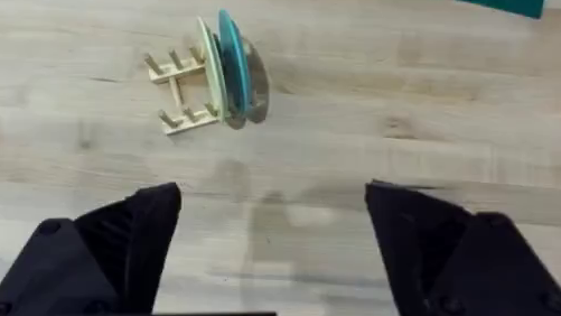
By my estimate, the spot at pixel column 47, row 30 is 20 in from the camera.
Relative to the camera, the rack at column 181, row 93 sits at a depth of 20 in.
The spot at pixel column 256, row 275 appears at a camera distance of 19 in.
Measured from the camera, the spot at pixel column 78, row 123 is 20 in away.
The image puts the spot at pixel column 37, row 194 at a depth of 19 in.
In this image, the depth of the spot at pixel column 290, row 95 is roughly 20 in.
